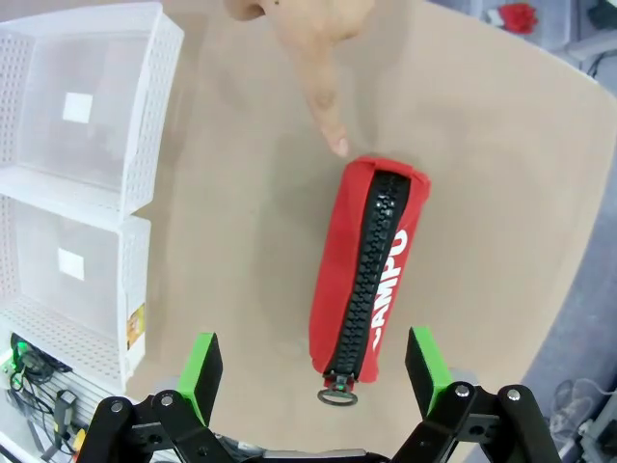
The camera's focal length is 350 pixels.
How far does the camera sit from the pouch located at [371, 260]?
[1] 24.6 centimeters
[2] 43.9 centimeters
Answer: 1
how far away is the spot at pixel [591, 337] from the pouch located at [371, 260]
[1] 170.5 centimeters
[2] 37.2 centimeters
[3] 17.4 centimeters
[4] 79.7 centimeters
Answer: 1
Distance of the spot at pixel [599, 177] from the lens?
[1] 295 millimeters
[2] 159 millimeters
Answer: 1
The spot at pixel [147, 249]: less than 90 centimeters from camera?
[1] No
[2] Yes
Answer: 2
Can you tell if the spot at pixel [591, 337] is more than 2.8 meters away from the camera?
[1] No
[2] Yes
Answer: 1
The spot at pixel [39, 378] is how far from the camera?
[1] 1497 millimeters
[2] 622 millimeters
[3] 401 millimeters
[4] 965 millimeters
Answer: 2
